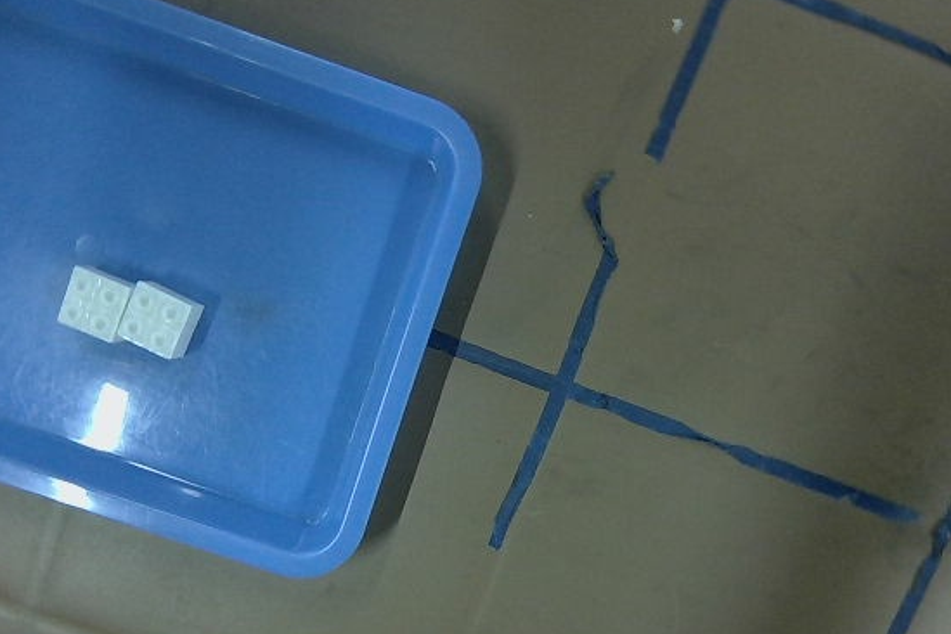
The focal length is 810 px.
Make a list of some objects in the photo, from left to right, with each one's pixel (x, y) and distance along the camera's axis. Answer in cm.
1. white toy brick: [94, 304]; 43.2 cm
2. white toy brick: [158, 319]; 43.3 cm

